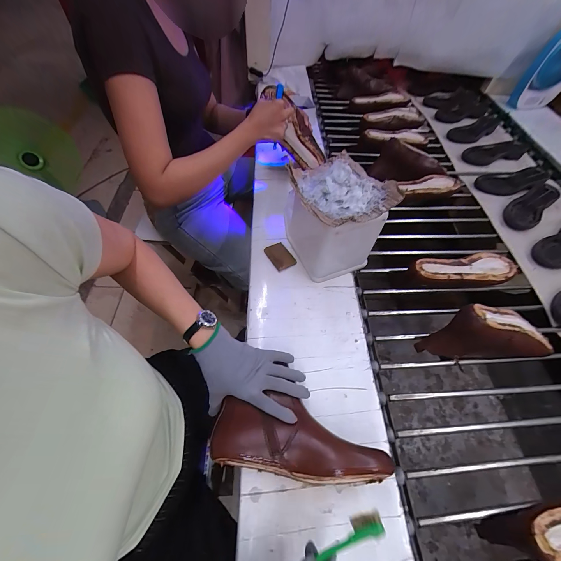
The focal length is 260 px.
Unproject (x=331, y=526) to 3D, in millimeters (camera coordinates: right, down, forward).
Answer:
(71, 341, 358)

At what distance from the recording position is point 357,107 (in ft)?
3.881

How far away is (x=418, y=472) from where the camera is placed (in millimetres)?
429

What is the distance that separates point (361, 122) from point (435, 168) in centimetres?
41.7

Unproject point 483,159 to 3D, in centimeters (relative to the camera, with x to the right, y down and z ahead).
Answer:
(77.2, -46.0, 98.1)

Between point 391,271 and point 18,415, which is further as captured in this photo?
point 391,271

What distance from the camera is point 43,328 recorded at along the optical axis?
180 millimetres

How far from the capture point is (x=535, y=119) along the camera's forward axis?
4.013 feet

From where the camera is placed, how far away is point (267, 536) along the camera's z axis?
351mm

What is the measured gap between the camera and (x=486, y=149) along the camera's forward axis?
3.288ft

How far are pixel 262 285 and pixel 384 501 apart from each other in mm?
409

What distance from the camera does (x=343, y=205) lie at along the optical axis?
44.7 cm

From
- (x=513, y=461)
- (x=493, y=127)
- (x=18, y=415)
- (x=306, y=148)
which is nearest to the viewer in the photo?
(x=18, y=415)

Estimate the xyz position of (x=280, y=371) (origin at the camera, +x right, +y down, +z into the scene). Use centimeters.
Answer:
(0.0, 14.6, 41.3)

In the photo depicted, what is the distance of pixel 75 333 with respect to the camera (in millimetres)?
201

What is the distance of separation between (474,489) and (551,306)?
1.513 ft

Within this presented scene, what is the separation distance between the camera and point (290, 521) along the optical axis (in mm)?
360

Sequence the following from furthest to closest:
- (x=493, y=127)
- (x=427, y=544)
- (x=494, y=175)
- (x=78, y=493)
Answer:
(x=493, y=127)
(x=494, y=175)
(x=427, y=544)
(x=78, y=493)

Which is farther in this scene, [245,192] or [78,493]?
[245,192]

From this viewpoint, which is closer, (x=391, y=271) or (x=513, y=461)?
(x=513, y=461)

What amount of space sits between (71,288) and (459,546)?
0.787 meters

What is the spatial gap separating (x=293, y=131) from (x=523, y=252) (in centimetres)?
71.4

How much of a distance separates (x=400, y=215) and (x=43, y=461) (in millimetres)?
875
